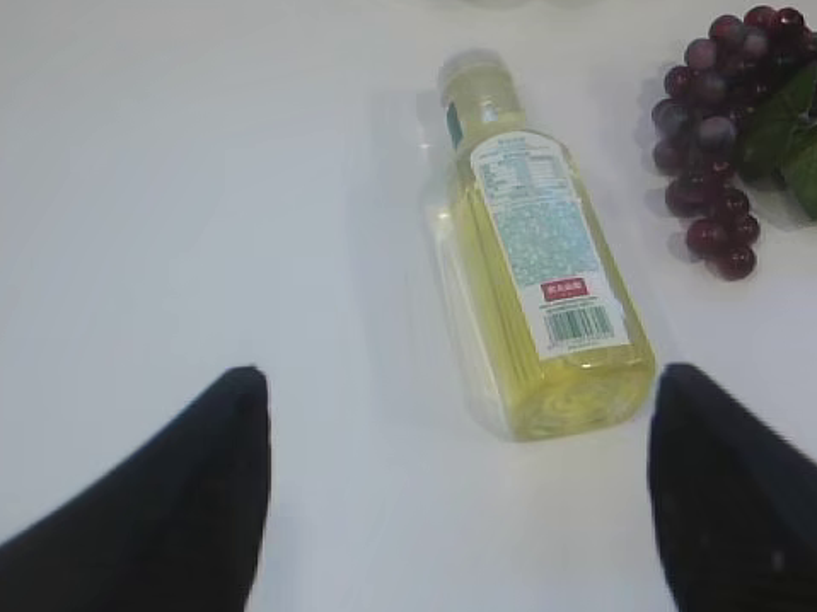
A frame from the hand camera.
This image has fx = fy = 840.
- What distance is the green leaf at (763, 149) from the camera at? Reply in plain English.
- Around 43.5 cm.
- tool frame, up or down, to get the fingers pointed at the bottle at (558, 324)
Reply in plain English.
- To aim directly at the bottle at (558, 324), the end effector must shift, in its own frame, down.
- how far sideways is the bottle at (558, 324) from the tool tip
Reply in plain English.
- 4.2 cm to the right.
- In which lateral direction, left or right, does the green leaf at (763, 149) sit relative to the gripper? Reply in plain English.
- For the green leaf at (763, 149), it's right.
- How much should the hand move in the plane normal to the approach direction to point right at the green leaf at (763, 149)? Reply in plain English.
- Shift 16.0 cm to the right and 5.7 cm down.
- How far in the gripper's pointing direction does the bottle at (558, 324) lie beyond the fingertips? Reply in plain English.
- Roughly 19.1 cm ahead of the tips.
